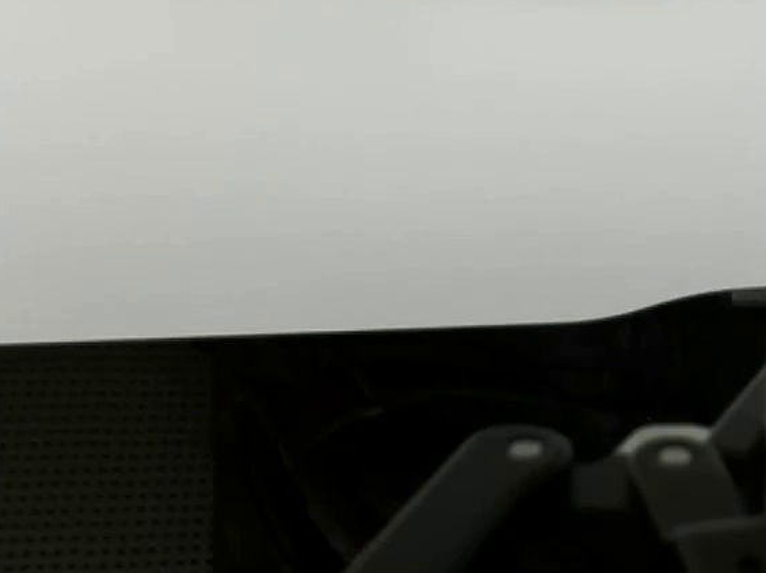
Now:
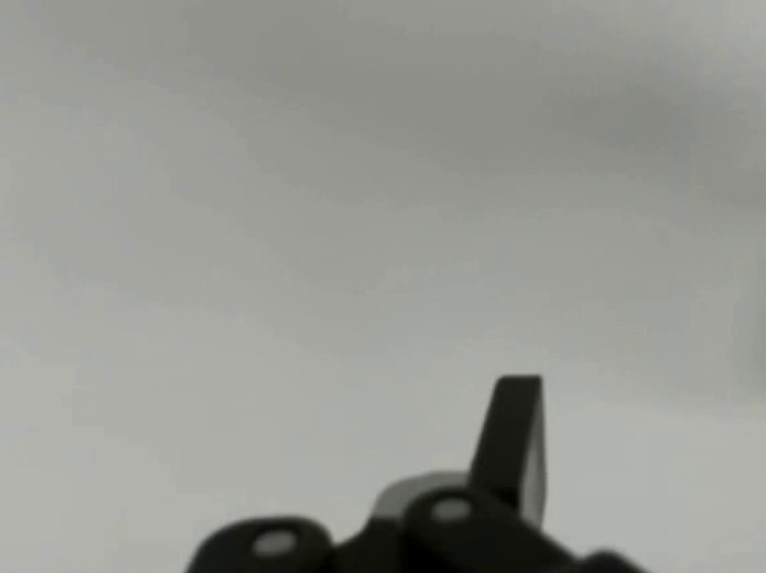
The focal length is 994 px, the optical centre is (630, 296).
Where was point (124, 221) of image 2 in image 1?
out of view
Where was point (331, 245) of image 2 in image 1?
out of view
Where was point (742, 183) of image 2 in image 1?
out of view
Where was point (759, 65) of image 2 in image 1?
out of view
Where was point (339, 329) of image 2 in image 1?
out of view
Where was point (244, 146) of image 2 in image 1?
out of view
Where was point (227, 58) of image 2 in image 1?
out of view
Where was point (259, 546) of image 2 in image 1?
on the gripper
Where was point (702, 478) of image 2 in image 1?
out of view
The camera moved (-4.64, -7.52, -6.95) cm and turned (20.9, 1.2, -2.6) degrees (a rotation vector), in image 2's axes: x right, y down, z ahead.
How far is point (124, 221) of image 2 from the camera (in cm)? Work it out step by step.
Same point in image 1: out of view, so can't triangulate
Estimated depth ~ 28.0 cm
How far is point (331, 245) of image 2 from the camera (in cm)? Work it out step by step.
Same point in image 1: out of view, so can't triangulate
Estimated depth ~ 29.1 cm
